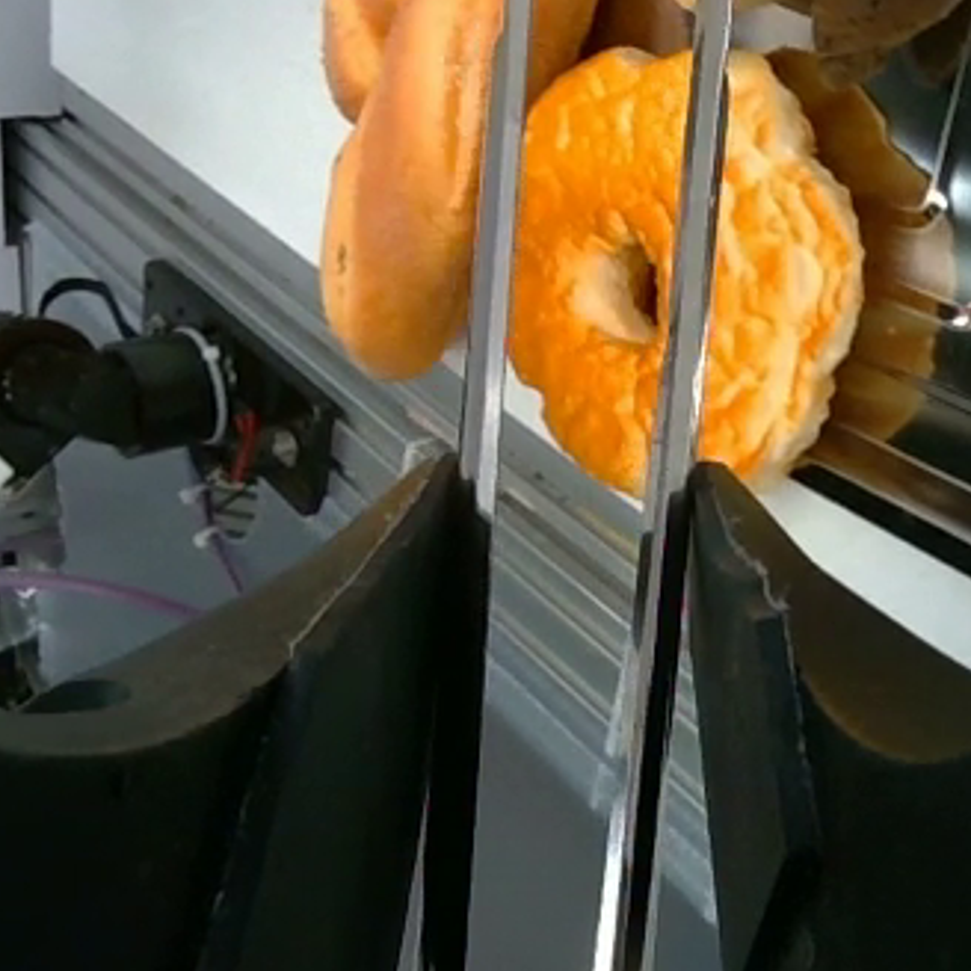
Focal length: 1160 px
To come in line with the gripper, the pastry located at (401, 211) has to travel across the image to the right.
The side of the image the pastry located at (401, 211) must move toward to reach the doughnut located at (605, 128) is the right.
